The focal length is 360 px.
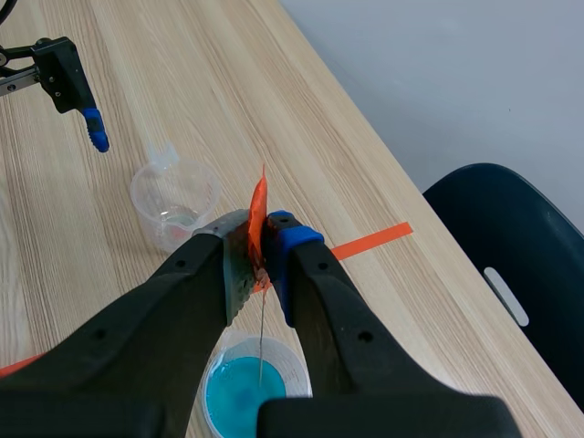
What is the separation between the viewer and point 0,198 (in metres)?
0.422

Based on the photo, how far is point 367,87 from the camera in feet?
3.223

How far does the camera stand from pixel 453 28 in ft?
2.691

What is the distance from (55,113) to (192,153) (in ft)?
0.660

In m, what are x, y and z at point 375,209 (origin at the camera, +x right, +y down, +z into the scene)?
(0.122, -0.012, 0.561)

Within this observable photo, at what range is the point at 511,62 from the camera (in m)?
0.850

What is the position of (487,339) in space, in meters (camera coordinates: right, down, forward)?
(0.263, 0.170, 0.489)

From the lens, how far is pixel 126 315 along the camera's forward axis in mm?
67

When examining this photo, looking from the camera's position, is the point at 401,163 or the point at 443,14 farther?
the point at 401,163

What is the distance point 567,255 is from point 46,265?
0.703 meters

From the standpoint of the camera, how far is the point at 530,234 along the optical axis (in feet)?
1.845

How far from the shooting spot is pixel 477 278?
541mm

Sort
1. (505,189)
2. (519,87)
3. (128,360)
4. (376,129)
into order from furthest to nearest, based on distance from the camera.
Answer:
(376,129) → (519,87) → (505,189) → (128,360)

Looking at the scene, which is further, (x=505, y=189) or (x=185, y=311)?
(x=505, y=189)

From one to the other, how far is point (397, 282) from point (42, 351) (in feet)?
1.395

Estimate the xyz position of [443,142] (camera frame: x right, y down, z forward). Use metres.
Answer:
(0.448, -0.228, 1.089)

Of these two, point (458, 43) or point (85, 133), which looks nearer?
point (85, 133)

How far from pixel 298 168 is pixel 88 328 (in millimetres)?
514

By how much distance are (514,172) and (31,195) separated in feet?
2.310

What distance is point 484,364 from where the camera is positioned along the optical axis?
0.468 meters

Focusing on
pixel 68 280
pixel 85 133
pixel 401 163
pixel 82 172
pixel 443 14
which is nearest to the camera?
pixel 68 280

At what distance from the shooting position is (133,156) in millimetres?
500

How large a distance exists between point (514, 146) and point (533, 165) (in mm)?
114
